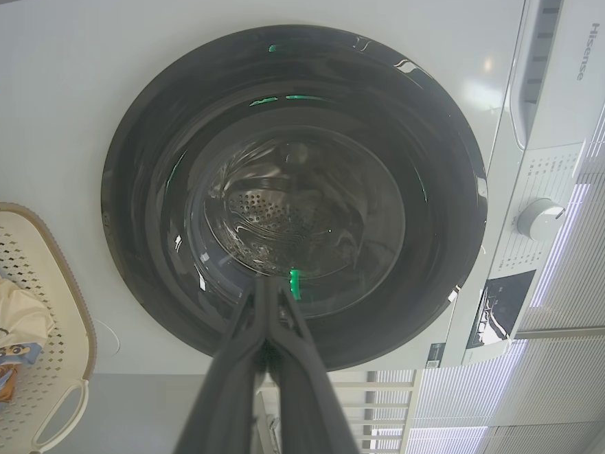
**The spot at pixel (x=2, y=75) — depth, in inches? Number only.**
14.1

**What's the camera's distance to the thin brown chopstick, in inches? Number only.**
Thin brown chopstick not found

**whether the spot at pixel (x=313, y=56) is farther from the viewer than the spot at pixel (x=546, y=182)
Yes or no?**
No

**Range to the white washing machine at (x=62, y=88), in inches? Number only.**
14.5

**How far apart are the cream basket at (x=56, y=370) and the spot at pixel (x=139, y=417) in real space, point to point, in inches? Number only.**
19.7

**how far away is the dial from the camera in this shot
Report lengths in inches. Number only.**
17.7

